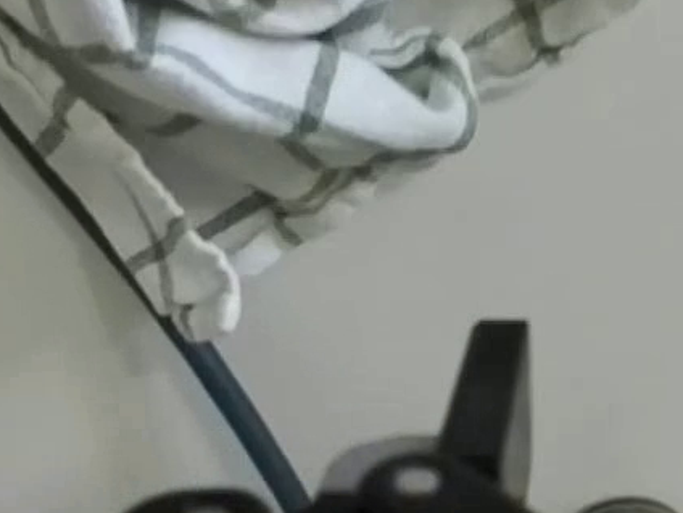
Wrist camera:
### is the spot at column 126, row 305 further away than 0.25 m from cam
yes

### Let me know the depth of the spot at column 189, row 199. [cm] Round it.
35

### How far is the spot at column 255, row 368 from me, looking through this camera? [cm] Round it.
37

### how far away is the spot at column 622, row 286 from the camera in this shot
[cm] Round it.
34

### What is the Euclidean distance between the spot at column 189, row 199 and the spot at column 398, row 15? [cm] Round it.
8

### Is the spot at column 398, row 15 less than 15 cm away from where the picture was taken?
no

